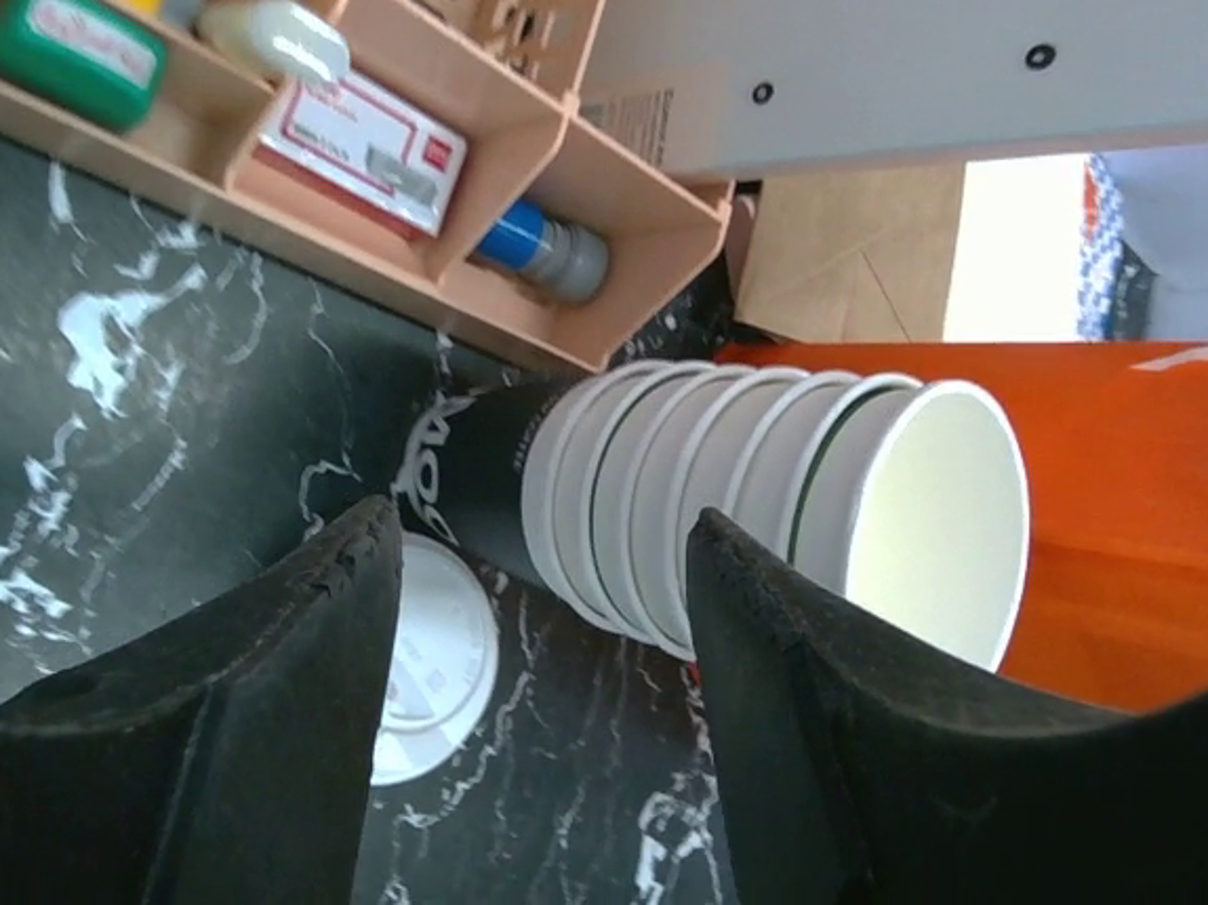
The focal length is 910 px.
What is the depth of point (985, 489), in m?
0.23
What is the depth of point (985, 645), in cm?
23.8
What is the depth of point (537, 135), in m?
0.30
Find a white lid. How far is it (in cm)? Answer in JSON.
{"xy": [443, 651], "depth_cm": 33.1}
